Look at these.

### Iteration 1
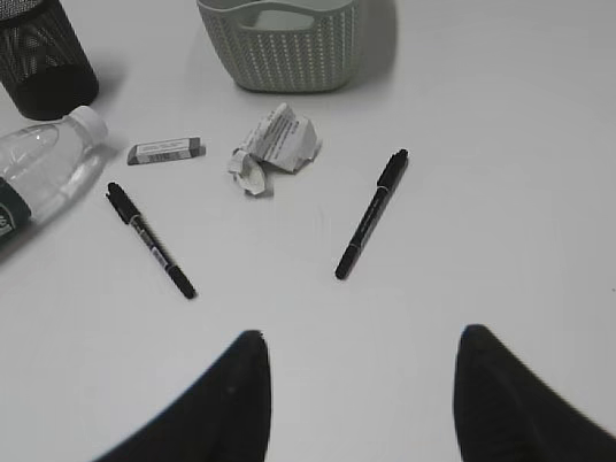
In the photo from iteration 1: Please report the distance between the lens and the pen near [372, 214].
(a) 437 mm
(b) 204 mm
a


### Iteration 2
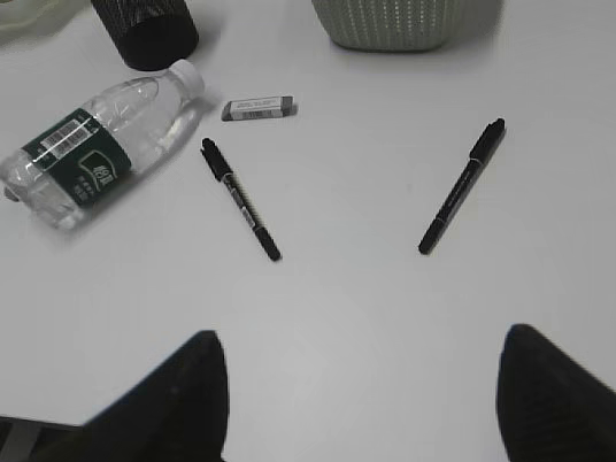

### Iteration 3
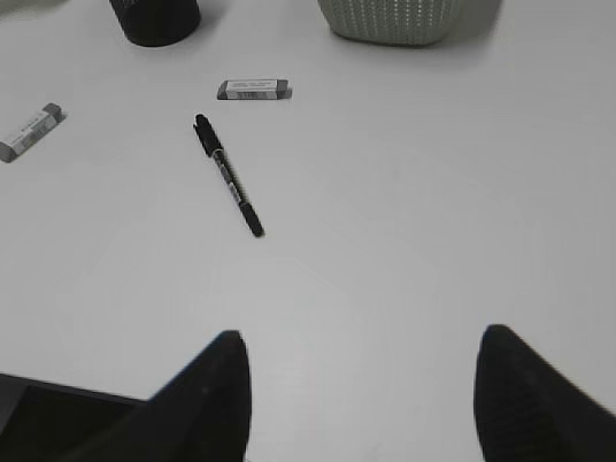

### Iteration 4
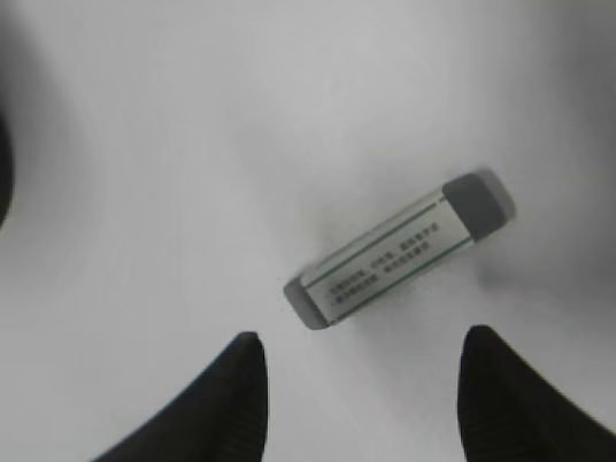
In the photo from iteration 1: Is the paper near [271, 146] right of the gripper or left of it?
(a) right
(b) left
b

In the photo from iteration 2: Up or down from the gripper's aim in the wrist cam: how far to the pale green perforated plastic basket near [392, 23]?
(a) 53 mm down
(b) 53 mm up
b

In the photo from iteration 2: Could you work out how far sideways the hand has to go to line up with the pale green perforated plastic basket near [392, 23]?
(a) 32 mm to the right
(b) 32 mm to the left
a

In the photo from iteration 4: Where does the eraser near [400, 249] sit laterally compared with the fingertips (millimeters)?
10 mm to the right.

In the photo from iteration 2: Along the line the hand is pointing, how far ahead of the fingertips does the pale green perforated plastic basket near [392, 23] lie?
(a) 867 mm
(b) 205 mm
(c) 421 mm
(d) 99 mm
c

